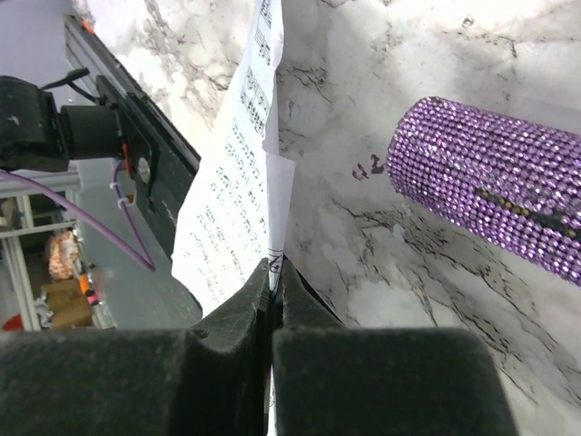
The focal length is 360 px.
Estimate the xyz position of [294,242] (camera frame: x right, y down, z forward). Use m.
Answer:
(0.001, 0.015, 0.233)

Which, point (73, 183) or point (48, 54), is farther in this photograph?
point (73, 183)

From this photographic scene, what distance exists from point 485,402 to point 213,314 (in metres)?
0.07

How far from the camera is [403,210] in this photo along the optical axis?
167 mm

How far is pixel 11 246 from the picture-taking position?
220.3 centimetres

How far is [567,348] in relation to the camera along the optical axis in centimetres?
12.6

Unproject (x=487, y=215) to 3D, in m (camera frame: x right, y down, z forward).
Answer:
(0.058, -0.001, 0.105)

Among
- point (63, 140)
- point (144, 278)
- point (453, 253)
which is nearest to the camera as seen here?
point (453, 253)

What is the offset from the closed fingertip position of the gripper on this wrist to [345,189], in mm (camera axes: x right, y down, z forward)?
(34, -36, 43)

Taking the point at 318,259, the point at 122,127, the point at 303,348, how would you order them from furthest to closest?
the point at 122,127 → the point at 318,259 → the point at 303,348

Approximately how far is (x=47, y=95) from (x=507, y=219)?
45.5 cm

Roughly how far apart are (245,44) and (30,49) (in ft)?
1.79

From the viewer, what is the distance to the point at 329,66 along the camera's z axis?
0.18 metres

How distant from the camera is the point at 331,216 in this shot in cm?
20.3

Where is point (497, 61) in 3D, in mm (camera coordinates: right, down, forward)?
(73, -57, 126)

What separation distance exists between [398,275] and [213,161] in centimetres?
16.6

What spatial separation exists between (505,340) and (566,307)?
2.7cm

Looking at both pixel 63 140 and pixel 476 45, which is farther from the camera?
pixel 63 140

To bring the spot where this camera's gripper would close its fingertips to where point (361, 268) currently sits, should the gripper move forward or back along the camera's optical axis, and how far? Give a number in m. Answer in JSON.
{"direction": "forward", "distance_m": 0.044}

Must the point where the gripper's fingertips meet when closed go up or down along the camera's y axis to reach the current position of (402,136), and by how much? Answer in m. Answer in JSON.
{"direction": "up", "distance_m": 0.048}

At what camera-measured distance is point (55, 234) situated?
7.778 ft

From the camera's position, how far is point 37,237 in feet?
7.96

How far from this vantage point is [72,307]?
2.00 meters

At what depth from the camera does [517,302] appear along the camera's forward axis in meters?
0.14

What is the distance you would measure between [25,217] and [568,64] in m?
2.63

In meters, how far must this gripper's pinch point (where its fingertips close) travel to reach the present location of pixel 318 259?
0.07
